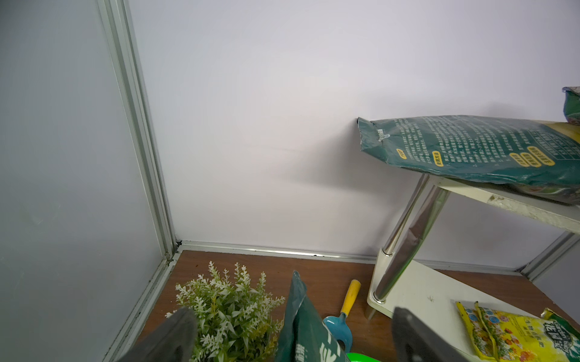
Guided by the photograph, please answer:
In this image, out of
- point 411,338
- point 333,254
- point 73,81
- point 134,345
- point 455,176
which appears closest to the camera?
point 411,338

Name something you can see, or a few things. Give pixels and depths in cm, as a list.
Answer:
- trowel [348,304]: 46.1 cm
- plant [229,309]: 26.0 cm

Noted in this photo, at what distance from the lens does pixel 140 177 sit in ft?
1.43

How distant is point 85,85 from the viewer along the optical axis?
0.30 meters

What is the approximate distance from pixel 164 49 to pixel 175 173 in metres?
0.23

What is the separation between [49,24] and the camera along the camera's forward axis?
0.25 meters

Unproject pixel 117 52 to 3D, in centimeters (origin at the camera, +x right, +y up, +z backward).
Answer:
(-28.5, 21.5, -33.6)

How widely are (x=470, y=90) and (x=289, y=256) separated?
532mm

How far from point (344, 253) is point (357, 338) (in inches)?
8.55

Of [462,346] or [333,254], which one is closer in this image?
[462,346]

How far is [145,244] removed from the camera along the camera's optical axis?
472 mm

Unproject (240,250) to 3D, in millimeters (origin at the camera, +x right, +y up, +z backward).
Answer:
(-137, -155, -570)

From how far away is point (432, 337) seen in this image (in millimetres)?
72

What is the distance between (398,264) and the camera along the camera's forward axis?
36.6 cm

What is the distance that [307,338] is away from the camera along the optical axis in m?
0.16

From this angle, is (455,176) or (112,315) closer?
(455,176)

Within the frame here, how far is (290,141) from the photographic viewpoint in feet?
1.45

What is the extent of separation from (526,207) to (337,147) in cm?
29.4
